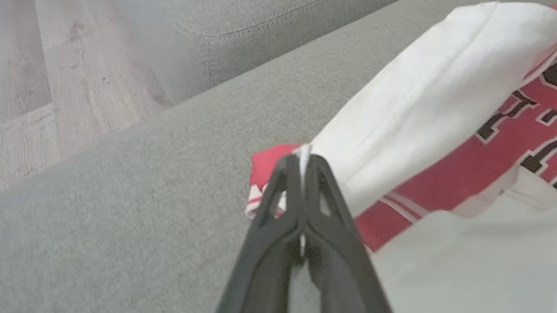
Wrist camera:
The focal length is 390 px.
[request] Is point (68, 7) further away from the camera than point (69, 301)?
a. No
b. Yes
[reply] b
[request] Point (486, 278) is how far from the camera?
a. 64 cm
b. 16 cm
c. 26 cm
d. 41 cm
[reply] b
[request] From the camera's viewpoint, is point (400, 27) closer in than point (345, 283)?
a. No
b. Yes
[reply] a
